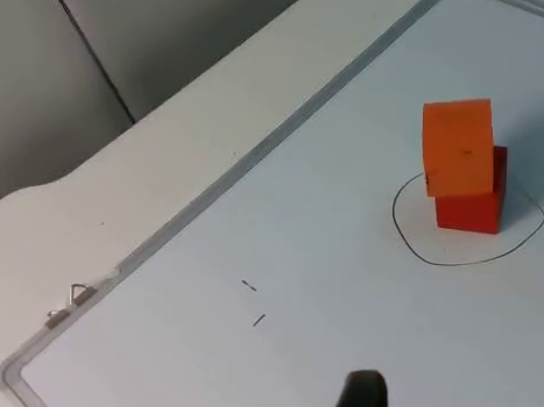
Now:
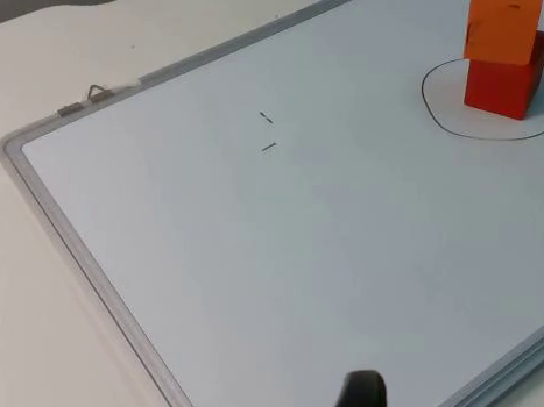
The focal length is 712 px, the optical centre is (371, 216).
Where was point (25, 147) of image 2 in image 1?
[23, 371]
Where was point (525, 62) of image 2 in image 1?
[489, 190]
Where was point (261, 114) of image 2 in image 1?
[244, 283]
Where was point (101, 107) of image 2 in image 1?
[87, 308]
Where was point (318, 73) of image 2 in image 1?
[289, 219]
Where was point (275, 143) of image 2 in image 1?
[264, 314]
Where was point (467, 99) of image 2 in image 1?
[440, 223]
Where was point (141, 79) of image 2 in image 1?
[118, 268]
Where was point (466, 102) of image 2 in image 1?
[440, 225]
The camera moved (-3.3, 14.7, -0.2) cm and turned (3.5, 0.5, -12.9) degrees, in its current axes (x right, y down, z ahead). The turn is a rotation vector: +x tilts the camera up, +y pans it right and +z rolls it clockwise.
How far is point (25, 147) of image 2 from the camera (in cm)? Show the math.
Match in image 1: (23, 371)
Lens distortion: small
Without the rotation = (23, 371) rotated by (-3.5, -0.5, 12.9) degrees = (-20, 333)
Shift in y = 333 − 147 = 186 px
Pixels from centre = 333 − 216 = 117 px
Depth = (focal length × move down − pixels from centre × move ahead) / shift = (712 × 14.7 − 117 × (-0.2)) / 186 = (10466.4 − (-23.4)) / 186 = 10489.8 / 186 = 56.4 cm
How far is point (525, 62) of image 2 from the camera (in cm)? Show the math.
Match in image 1: (489, 190)
Lens distortion: small
Without the rotation = (489, 190) rotated by (-3.5, -0.5, 12.9) degrees = (481, 259)
Shift in y = 259 − 62 = 197 px
Pixels from centre = 259 − 216 = 43 px
Depth = (focal length × move down − pixels from centre × move ahead) / shift = (712 × 14.7 − 43 × (-0.2)) / 197 = (10466.4 − (-8.6)) / 197 = 10475 / 197 = 53.2 cm
